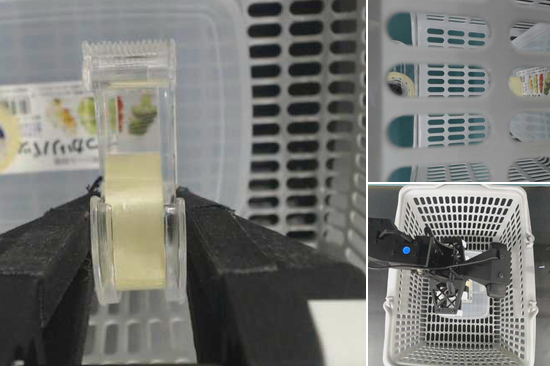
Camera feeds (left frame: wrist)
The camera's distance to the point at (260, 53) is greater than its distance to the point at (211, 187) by 2.1 inches.
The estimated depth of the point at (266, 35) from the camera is 15.5 inches.
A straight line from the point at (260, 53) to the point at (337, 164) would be 4.1 inches long.
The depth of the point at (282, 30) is 15.3 inches.
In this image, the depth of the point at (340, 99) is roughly 15.9 inches.
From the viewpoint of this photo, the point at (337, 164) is 16.6 inches away.
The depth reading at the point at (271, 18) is 15.2 inches.
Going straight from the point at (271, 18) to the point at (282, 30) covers 0.5 inches.
